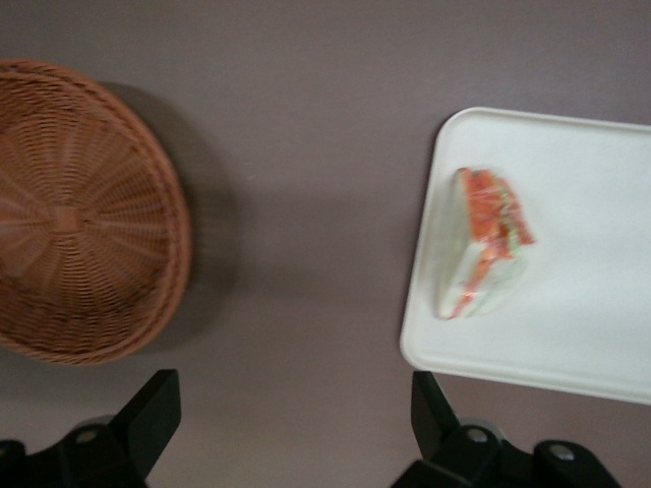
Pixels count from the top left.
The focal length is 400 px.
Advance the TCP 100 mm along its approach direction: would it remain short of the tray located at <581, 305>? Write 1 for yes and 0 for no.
1

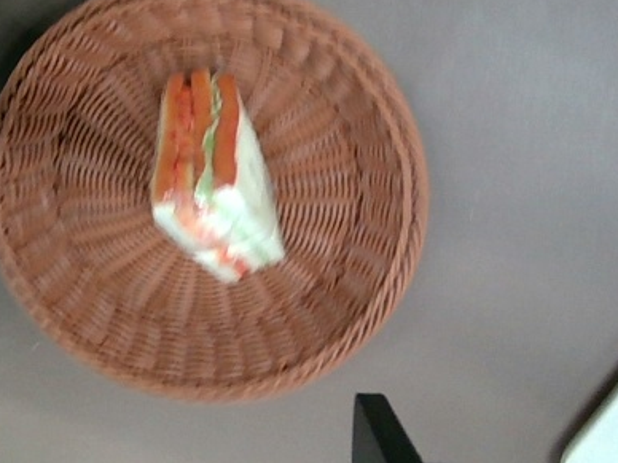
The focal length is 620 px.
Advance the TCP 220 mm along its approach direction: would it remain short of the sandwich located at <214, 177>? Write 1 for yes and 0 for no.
0

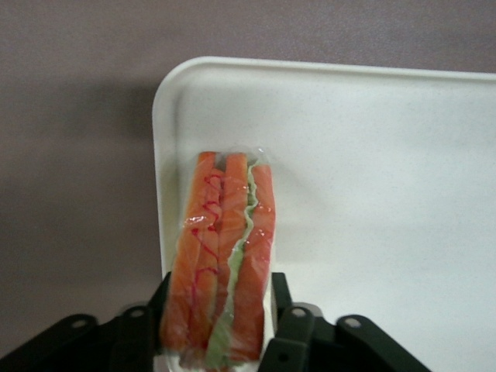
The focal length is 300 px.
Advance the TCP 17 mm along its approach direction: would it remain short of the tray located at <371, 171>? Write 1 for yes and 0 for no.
1

